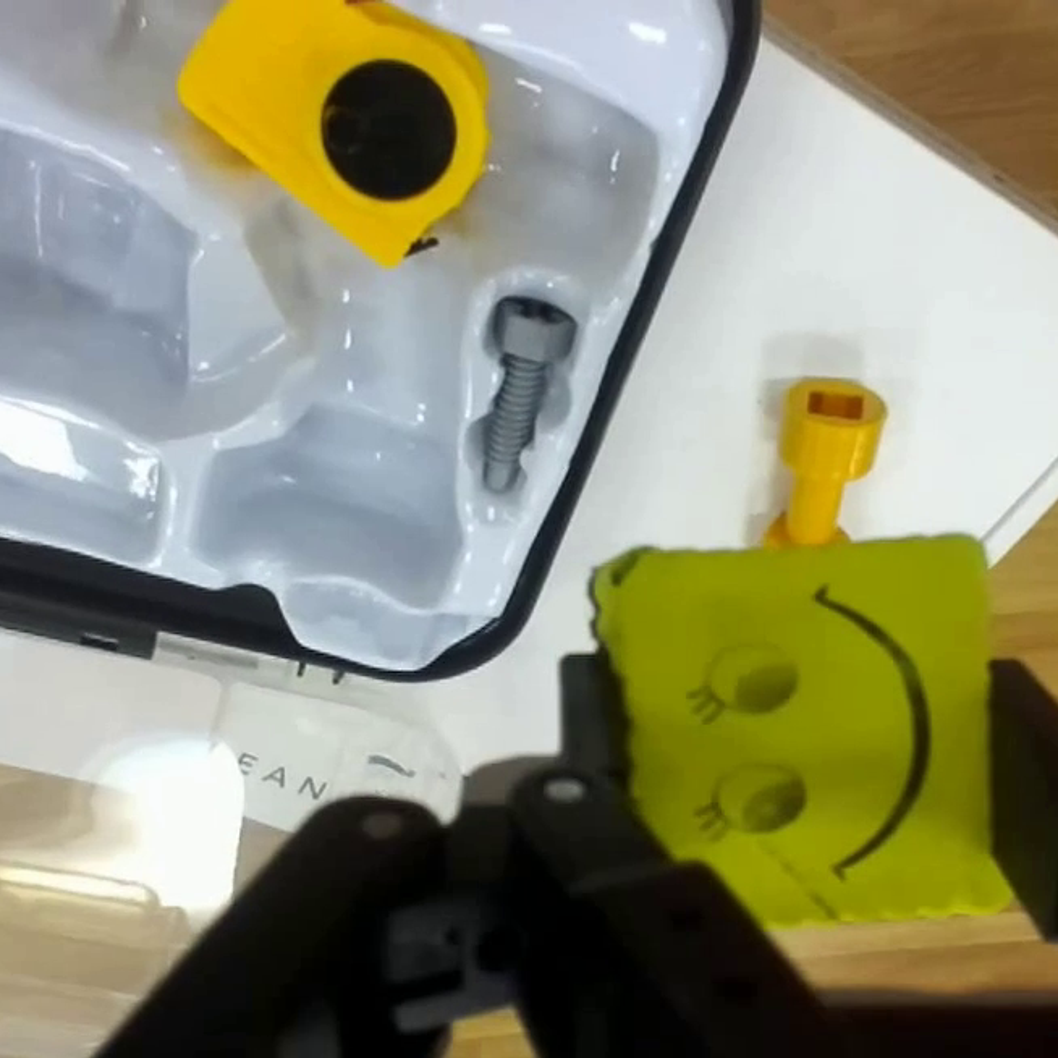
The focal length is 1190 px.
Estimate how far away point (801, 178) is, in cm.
32.4
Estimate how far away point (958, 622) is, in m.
0.156
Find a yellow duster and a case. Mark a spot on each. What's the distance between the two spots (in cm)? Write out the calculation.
Yellow duster: at (804, 727), depth ≈ 15.4 cm
Case: at (49, 283), depth ≈ 31.0 cm
Offset in the image plane ≈ 19.4 cm
Depth offset = 31.0 - 15.4 = 15.6 cm
Distance = √(offset in the image plane² + depth offset²) = √(19.4² + 15.6²) = 24.9 cm
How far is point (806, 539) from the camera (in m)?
0.379
